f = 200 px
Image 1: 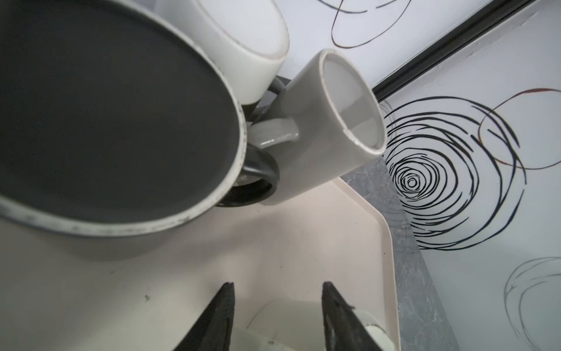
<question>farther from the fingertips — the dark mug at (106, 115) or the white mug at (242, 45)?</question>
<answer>white mug</answer>
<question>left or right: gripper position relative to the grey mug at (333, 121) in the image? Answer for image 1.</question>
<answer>left</answer>
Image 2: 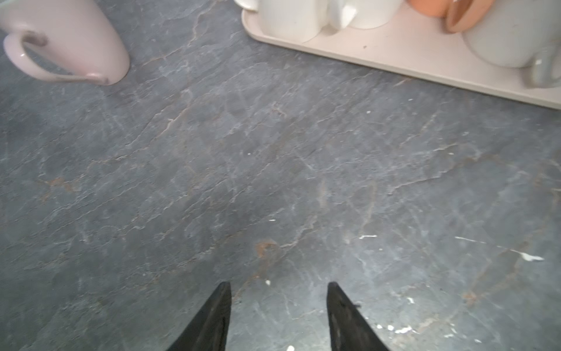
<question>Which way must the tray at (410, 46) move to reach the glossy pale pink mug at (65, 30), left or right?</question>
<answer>left</answer>
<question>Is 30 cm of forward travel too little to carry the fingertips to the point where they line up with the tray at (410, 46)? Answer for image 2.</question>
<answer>No.</answer>
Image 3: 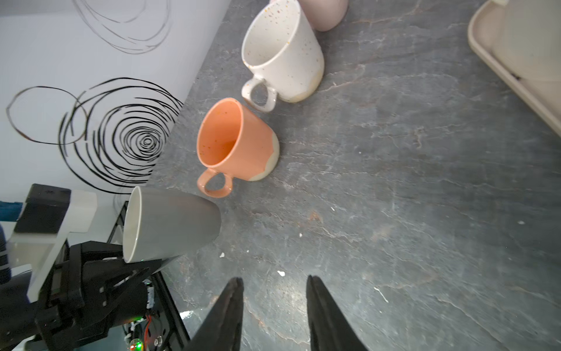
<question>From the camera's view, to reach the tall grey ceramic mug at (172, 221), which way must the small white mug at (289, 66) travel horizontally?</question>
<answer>left</answer>
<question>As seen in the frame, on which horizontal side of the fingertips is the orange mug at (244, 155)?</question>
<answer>left</answer>
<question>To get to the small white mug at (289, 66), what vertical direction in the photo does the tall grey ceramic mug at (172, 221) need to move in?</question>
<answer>up</answer>
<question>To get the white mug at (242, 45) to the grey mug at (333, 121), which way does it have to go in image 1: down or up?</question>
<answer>down</answer>
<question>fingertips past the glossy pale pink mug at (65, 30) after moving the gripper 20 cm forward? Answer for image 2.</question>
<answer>Yes.</answer>
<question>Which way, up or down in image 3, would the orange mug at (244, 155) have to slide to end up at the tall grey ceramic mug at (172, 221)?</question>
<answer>down</answer>
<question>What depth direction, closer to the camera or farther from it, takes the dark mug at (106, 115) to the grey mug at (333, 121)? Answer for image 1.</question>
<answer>farther</answer>
